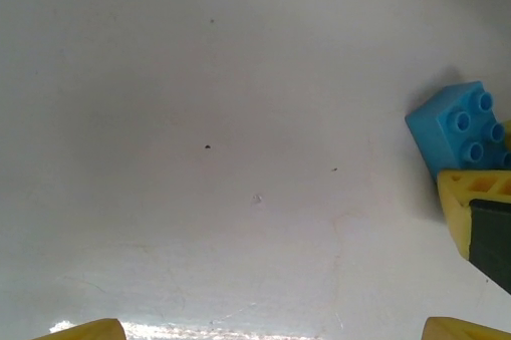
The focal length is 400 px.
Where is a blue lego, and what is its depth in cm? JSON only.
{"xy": [457, 131], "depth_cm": 17.4}
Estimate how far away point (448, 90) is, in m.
0.188
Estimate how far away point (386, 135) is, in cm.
18.7
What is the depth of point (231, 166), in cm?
16.1
